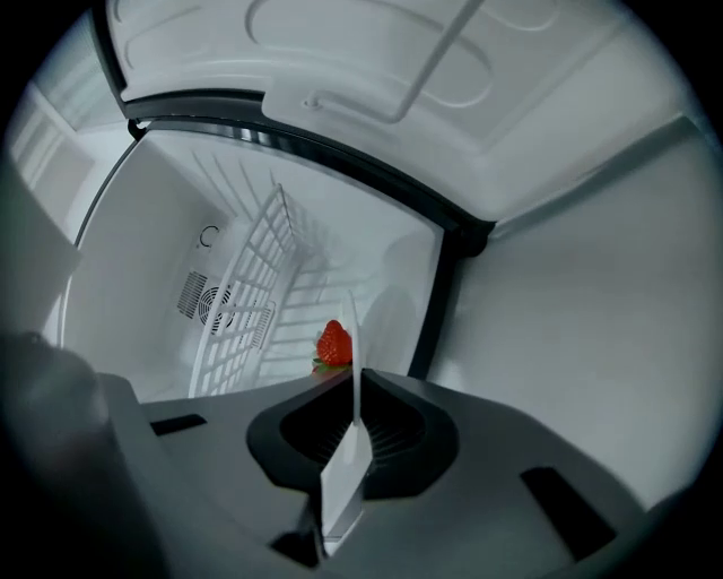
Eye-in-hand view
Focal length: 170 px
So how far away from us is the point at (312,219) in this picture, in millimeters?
It's roughly 215 mm from the lens.
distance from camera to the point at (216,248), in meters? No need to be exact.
Close to 0.28 m.
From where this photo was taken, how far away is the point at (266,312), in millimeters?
Approximately 297 mm.
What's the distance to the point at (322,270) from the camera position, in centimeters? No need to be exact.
33 cm from the camera.
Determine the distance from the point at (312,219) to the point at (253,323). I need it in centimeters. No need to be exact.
About 19 cm.
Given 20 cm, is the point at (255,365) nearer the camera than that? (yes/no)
No.
